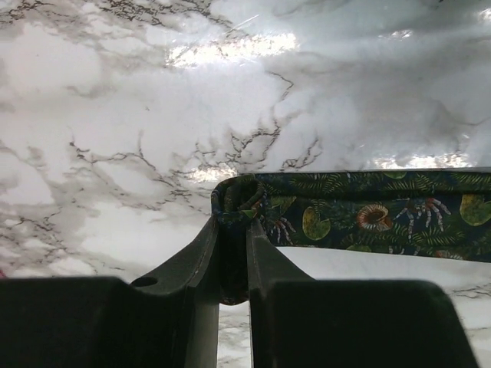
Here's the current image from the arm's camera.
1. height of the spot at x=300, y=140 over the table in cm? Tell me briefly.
Its height is 0.0 cm.
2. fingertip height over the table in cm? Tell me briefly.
The tips are 5.5 cm up.
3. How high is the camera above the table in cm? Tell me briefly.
The camera is at 18.3 cm.
